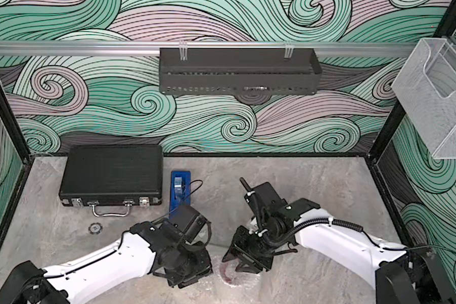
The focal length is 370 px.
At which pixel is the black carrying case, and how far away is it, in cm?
(88, 178), 110.1 cm
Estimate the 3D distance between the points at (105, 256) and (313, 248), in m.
0.34
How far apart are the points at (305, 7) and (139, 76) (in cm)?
47.3
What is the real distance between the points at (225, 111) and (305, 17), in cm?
33.7
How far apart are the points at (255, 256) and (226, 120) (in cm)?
53.7
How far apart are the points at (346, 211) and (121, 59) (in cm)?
78.6
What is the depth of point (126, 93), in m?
1.11
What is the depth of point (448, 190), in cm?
94.2
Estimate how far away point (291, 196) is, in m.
1.13
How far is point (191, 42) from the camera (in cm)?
97.2
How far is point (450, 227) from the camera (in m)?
0.94
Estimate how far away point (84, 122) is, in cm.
117.0
